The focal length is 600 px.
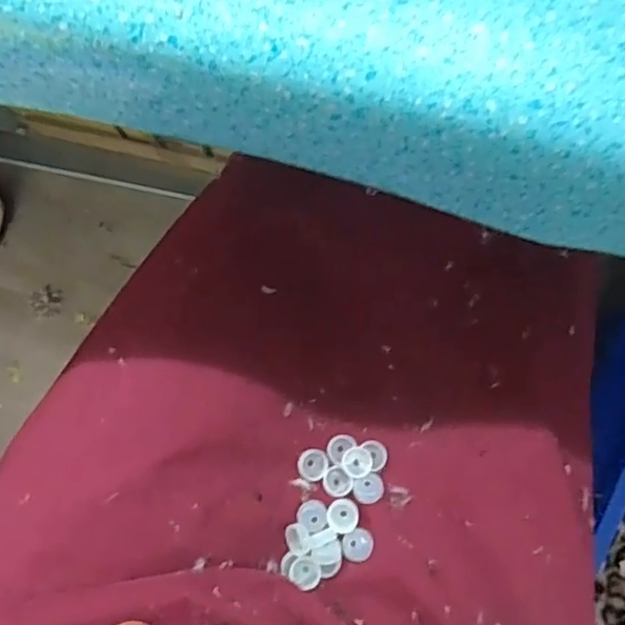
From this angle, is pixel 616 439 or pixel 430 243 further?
pixel 616 439

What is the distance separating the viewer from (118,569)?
281 millimetres

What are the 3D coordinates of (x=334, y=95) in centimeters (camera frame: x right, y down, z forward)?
(0.6, -6.0, 16.7)

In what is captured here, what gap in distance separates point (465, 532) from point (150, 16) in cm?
26.8

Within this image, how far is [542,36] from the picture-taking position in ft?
0.546

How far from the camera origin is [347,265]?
13.70 inches

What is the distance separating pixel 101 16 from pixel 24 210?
83.7cm

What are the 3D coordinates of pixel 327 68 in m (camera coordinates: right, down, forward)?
(0.004, -0.067, 0.165)

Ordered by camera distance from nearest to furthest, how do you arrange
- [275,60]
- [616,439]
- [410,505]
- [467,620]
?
1. [275,60]
2. [467,620]
3. [410,505]
4. [616,439]

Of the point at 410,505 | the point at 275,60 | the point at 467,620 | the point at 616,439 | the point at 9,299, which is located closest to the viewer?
the point at 275,60

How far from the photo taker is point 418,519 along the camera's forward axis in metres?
0.317

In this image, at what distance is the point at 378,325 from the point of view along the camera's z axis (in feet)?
1.146

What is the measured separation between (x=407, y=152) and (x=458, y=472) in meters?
0.200

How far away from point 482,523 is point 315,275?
15.8 cm

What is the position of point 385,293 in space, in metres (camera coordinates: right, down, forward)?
(0.043, -0.011, 0.351)

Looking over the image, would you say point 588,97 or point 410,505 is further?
point 410,505

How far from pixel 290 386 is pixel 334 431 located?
3.7 cm

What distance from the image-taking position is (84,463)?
0.303 meters

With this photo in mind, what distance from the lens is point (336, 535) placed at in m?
0.324

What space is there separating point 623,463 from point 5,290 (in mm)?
849

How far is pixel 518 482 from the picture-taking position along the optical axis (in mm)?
308

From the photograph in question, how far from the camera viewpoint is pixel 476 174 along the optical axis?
18.1 cm

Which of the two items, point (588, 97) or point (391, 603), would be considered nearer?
point (588, 97)
